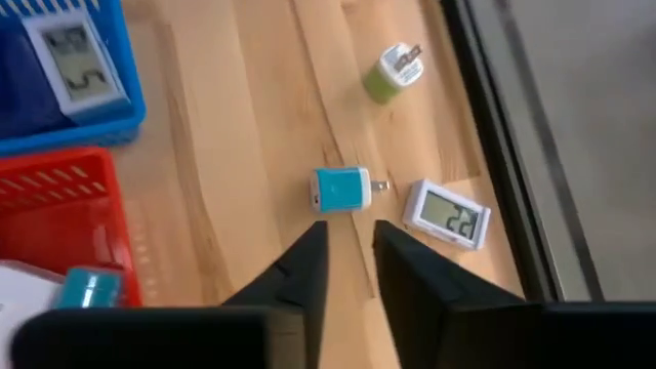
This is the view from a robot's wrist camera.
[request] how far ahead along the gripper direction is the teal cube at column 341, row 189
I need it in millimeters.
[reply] About 107 mm.
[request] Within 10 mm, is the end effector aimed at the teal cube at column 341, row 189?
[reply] No.
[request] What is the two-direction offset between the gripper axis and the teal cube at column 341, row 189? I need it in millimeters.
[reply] Left 1 mm; down 26 mm.
